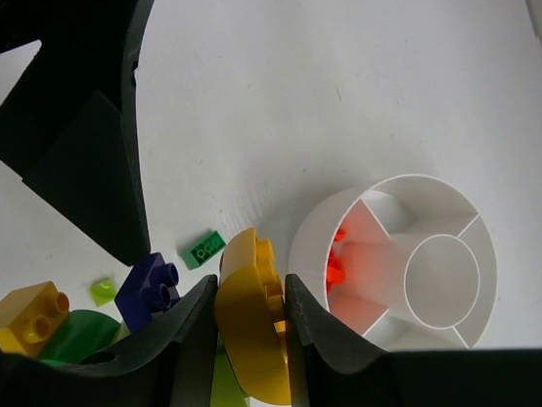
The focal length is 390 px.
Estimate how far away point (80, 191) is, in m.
0.149
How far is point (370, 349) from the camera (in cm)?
7.7
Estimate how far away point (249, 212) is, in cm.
33.4
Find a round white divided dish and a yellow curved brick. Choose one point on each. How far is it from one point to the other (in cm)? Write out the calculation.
Round white divided dish: at (401, 259), depth ~ 24.8 cm
Yellow curved brick: at (259, 338), depth ~ 13.2 cm
Difference across the image ~ 9.1 cm
Depth difference = 24.8 - 13.2 = 11.6 cm
Distance = sqrt(difference across the image**2 + depth difference**2) = sqrt(9.1**2 + 11.6**2) = 14.7 cm
